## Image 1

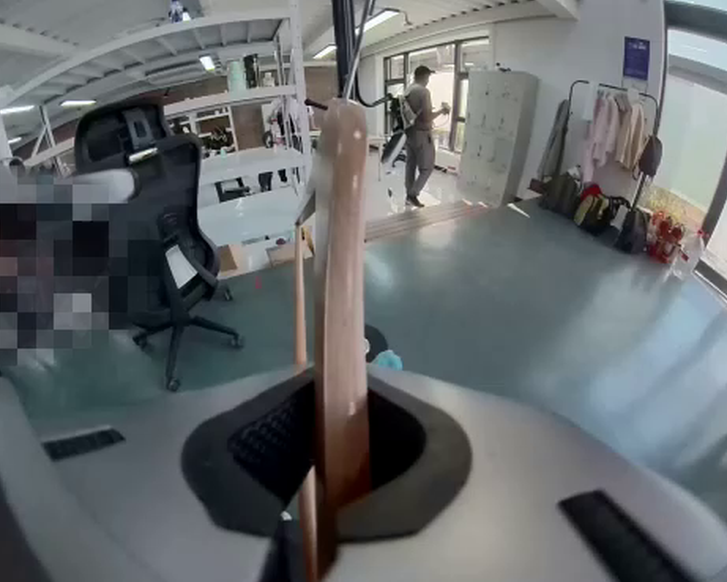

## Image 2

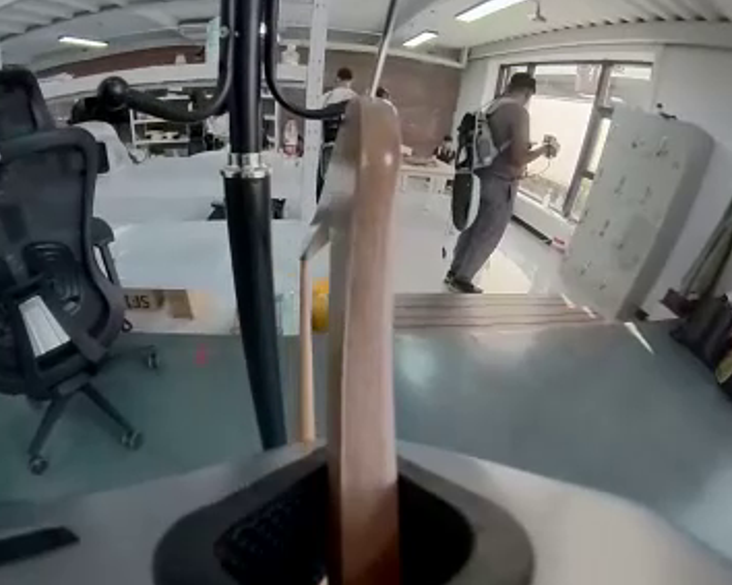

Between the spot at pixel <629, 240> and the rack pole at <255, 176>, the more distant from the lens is the spot at pixel <629, 240>.
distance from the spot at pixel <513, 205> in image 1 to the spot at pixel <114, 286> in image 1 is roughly 3.63 meters
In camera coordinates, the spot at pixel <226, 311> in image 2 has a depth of 1.72 meters.
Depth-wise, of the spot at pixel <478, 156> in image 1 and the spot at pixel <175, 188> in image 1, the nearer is the spot at pixel <175, 188> in image 1.
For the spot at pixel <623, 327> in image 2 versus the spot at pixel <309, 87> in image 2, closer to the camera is the spot at pixel <309, 87> in image 2.
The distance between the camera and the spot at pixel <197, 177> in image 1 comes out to 0.72 meters.
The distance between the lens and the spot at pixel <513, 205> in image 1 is 2.66 meters.
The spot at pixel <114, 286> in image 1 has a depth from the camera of 0.61 meters.
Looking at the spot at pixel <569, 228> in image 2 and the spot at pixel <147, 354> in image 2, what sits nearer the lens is the spot at pixel <147, 354> in image 2.
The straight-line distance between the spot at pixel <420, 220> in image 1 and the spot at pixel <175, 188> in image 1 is 2.29 meters.
